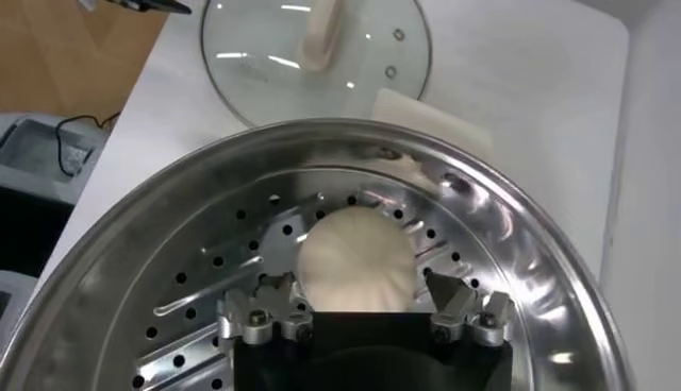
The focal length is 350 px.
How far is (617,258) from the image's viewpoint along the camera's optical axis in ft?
1.384

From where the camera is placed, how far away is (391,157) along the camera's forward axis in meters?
0.211

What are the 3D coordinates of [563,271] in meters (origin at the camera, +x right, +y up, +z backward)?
(0.121, -0.041, -0.190)

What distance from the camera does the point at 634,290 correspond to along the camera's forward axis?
0.388 metres

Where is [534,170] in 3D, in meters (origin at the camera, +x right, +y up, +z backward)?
(0.245, 0.034, -0.446)

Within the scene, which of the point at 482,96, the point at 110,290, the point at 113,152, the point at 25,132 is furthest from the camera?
the point at 25,132

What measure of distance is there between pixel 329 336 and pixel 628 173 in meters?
0.487

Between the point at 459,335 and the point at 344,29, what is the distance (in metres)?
0.401

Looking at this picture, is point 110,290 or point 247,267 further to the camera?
point 247,267

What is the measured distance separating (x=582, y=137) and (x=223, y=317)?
0.504 m

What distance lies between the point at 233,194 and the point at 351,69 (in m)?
0.276

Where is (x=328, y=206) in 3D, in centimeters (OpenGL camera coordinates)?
(-1.1, -0.7, -24.0)

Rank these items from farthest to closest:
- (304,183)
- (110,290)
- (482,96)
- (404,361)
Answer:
1. (482,96)
2. (304,183)
3. (110,290)
4. (404,361)

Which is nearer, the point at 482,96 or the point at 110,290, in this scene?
the point at 110,290

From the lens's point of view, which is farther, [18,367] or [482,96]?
[482,96]

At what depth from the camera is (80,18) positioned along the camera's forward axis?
1.175 metres

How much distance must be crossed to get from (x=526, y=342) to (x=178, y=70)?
43.8cm

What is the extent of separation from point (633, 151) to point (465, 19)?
0.920 ft

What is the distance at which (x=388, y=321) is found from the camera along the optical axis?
0.518 feet

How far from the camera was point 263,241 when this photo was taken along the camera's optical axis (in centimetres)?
23.6

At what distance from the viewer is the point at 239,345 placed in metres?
0.141

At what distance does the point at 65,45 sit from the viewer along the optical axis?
1.148 m

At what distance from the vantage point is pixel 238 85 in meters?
0.411
